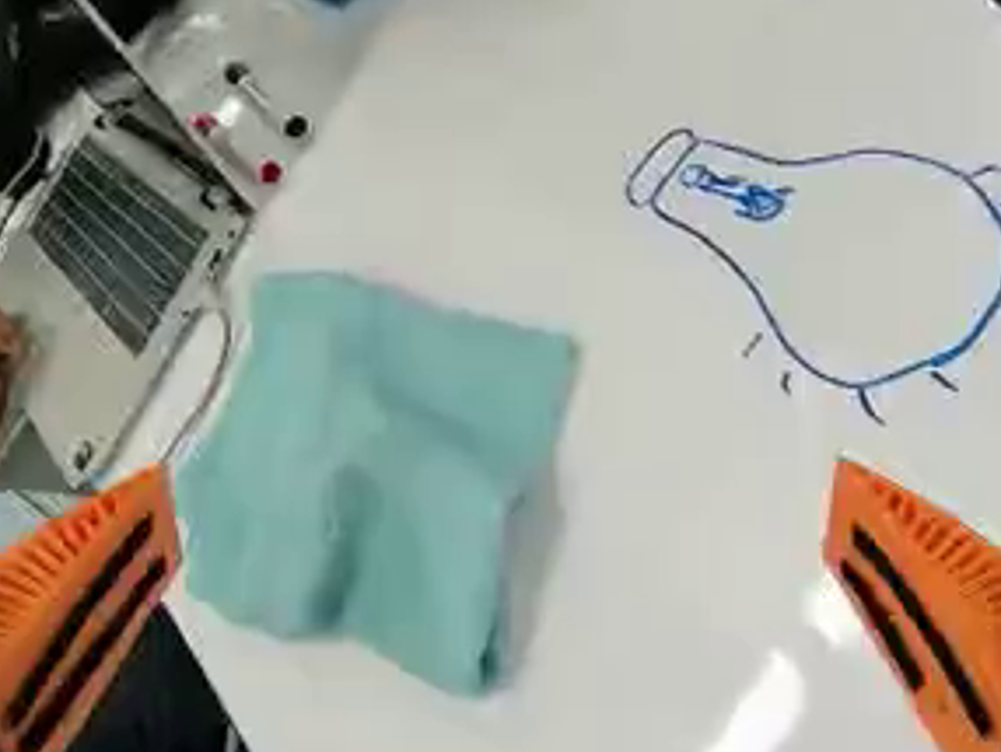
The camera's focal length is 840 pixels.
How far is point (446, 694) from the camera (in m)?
0.368
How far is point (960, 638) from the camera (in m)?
0.128
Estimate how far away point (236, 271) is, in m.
0.575
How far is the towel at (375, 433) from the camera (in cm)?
40.9
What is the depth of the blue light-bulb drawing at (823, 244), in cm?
35.6
